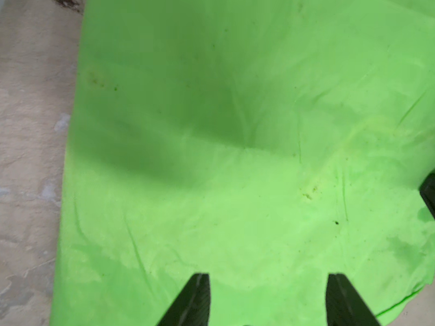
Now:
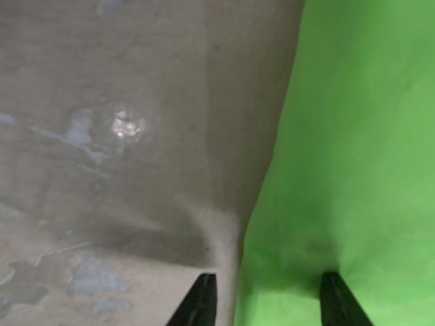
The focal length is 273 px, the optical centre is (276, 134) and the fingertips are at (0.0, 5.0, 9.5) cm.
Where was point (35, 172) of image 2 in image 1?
[23, 218]
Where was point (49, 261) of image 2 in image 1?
[33, 273]
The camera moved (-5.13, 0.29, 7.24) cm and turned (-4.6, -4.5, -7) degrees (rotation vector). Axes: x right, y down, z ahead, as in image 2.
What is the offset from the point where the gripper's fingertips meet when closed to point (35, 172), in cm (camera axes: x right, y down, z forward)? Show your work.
Same point in image 1: (23, 218)
Lens distortion: small
With the camera's turn undone = (23, 218) rotated by (4.6, 4.5, 7) degrees = (58, 163)
Disparity in x = 58 - 35 = 23 px
Pixels from centre = 58 - 276 = -218 px
Depth = (focal length × move right - pixels from centre × move ahead) / disparity = (273 × (-5.13) - (-218) × 7.24) / 23 = (-1400.49 - (-1578.32)) / 23 = 177.83 / 23 = 7.7 cm
Right of the camera = (x - centre x) × depth / focal length = (35 - 276) × 7.7 / 273 = -6.8 cm
Down from the camera = (y - centre y) × depth / focal length = (172 - 134) × 7.7 / 273 = 1.1 cm
Offset = (right, down, depth) - fingertips = (-6.8, 1.1, 7.7) - (0.0, 5.0, 9.5) = (-6.8, -3.9, -1.8) cm
Is that point where the fingertips would close? no
